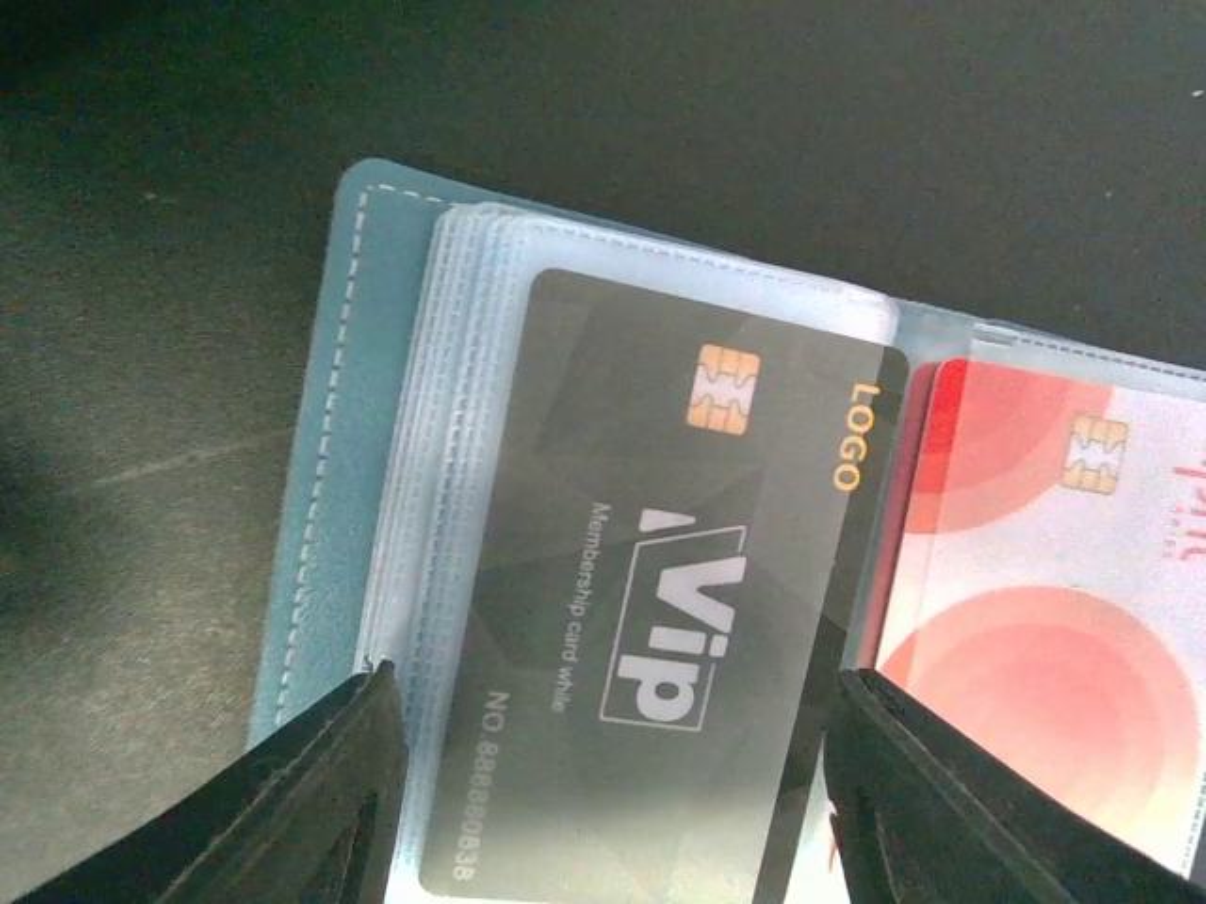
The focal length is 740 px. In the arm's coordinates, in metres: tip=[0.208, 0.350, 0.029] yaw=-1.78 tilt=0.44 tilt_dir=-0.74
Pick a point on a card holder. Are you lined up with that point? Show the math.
Card holder: at (466, 509)
Spot straight below the gripper: (607, 695)
Gap right in the picture ≈ -0.018 m
Gap up in the picture ≈ 0.026 m
Picture right, in the arm's axes = (cos(yaw), sin(yaw)) = (cos(-1.78), sin(-1.78)) = (-0.208, -0.978)
Picture up, in the arm's axes = (-sin(yaw), cos(yaw)) = (0.978, -0.208)
Move = gap right · picture right + gap up · picture up = -0.018 · (-0.208, -0.978) + 0.026 · (0.978, -0.208) = (0.029, 0.012) m
Target = tip + move = (0.208, 0.350) + (0.029, 0.012) = (0.237, 0.362) m
Distance to move = √(0.029² + 0.012²) = 0.031 m
Lined up (within 0.02 m)? 0.031 ≥ 0.02, so no
